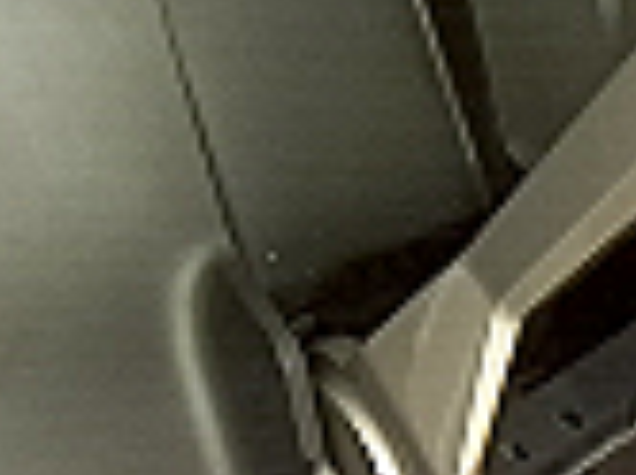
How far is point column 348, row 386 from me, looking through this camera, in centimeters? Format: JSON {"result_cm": 30.8}
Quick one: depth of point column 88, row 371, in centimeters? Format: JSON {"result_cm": 31.2}
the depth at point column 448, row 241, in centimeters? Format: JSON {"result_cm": 43.8}
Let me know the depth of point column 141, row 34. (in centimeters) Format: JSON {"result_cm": 32.4}
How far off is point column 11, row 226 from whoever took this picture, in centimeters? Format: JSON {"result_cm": 30.0}
